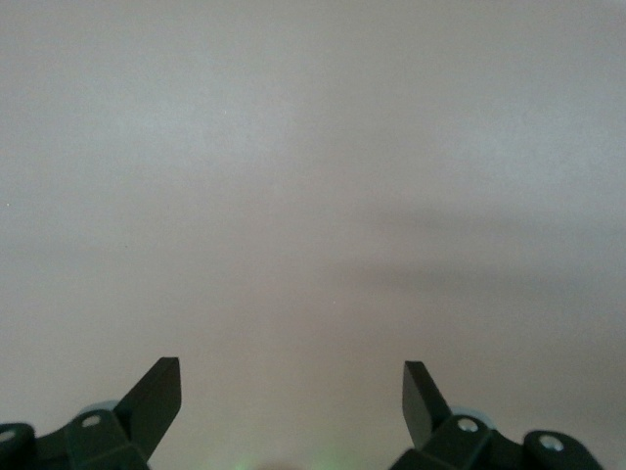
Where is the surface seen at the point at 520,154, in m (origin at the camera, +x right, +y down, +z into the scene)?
(0.316, -0.131, 0.581)

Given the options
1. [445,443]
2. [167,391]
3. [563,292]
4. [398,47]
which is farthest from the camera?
[563,292]

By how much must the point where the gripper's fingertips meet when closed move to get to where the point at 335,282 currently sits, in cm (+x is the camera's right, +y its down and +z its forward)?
(4.1, 0.8, 45.6)

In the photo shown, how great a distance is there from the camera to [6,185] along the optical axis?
1.974ft

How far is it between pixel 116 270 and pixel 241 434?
1.169 feet

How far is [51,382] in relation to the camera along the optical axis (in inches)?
25.88

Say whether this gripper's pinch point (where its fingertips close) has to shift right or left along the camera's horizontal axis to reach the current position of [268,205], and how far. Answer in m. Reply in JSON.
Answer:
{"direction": "left", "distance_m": 0.065}

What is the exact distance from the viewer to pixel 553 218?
59.6cm

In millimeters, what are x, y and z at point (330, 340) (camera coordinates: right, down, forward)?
(24, 169, 637)

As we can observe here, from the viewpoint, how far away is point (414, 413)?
0.14m

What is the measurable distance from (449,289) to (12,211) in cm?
72.1

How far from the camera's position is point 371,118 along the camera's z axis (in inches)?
22.69

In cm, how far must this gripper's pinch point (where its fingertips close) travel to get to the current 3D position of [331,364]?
50.4

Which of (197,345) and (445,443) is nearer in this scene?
(445,443)

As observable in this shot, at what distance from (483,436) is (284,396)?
605 millimetres

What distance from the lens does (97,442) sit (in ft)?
0.32

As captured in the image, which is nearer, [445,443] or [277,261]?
[445,443]

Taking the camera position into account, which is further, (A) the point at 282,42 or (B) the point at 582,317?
(B) the point at 582,317

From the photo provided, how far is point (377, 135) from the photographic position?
1.904 feet

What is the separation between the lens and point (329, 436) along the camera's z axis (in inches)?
26.24

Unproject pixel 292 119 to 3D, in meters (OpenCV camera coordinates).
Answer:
(-0.035, -0.182, 0.579)

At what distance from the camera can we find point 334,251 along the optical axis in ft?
2.01

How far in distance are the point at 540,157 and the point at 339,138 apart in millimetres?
311

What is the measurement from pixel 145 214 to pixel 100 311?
18.7cm

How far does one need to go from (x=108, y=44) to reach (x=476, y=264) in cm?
66.4

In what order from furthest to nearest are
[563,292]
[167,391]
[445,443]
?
[563,292] → [167,391] → [445,443]

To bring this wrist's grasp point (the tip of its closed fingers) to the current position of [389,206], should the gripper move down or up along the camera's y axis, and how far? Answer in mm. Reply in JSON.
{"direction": "up", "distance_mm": 114}
